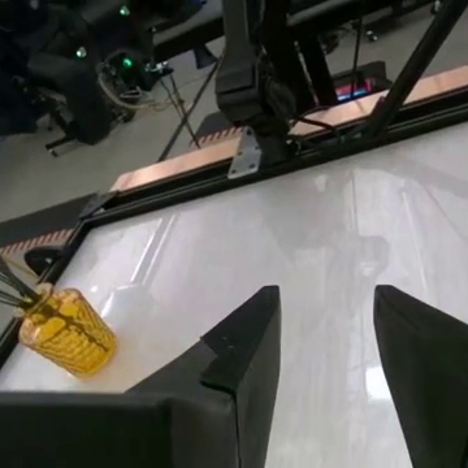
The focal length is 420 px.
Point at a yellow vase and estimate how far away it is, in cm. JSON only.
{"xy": [66, 332], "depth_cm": 44.1}
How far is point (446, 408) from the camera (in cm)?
6.9
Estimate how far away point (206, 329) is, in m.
0.46
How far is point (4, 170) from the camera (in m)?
4.58
